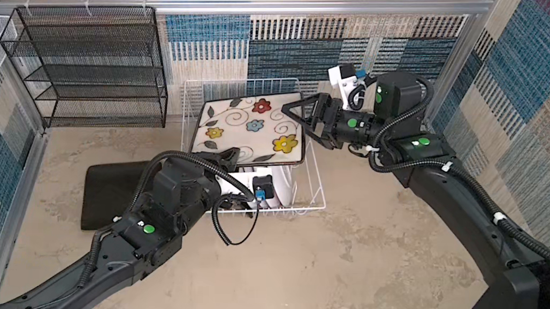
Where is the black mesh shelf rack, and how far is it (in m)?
(81, 66), 1.125 m
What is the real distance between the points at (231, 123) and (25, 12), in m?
0.560
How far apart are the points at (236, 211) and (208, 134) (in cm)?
24.7
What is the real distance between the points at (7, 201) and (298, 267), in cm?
77.9
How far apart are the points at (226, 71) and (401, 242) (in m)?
0.633
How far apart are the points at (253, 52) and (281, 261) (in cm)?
55.2
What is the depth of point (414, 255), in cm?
94.7
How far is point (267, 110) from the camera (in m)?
0.818
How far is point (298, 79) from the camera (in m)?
1.162
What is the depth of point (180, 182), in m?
0.542
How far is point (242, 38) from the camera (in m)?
1.069
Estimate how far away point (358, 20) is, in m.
1.031
